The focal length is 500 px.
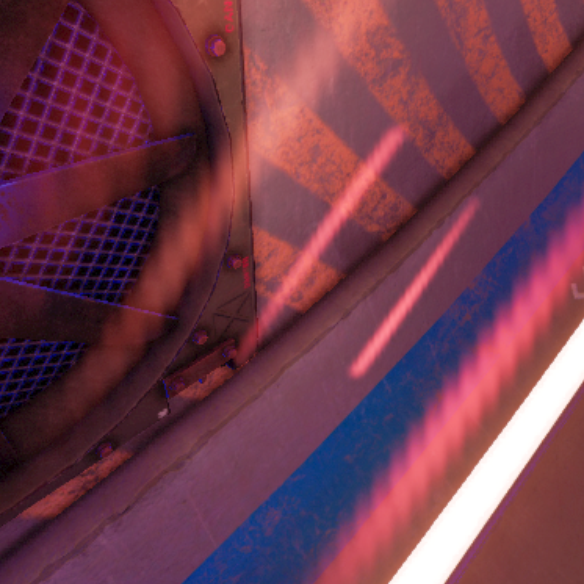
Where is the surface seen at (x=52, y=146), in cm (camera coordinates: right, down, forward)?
(-175, -111, 406)

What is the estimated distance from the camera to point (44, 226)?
4112 millimetres

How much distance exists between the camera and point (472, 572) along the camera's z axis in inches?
317

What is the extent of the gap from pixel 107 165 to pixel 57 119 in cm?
44

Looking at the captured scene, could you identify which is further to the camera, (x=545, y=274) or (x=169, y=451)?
(x=545, y=274)

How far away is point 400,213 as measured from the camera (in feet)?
27.8

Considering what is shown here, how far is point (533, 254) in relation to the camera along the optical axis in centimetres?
991

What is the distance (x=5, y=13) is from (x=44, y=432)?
12.6 ft

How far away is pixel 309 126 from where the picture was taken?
6.43 meters

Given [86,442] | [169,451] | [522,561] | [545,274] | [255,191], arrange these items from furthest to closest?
[545,274]
[522,561]
[169,451]
[255,191]
[86,442]

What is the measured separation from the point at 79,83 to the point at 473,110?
277 inches

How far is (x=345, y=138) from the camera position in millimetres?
6978

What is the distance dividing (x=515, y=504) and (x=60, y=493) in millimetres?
7001

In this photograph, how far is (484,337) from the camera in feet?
31.0

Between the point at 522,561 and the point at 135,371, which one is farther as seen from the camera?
the point at 522,561

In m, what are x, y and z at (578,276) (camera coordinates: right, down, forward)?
(6.20, -0.34, 9.96)

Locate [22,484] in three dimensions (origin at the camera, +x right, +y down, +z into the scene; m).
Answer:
(-2.40, 1.75, 5.17)

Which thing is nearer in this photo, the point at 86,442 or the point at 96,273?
the point at 96,273

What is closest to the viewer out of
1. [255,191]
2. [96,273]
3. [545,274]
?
[96,273]

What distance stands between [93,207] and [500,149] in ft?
24.7

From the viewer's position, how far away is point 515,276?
32.1ft

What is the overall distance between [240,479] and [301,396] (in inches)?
54.9

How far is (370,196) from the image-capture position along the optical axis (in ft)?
26.0
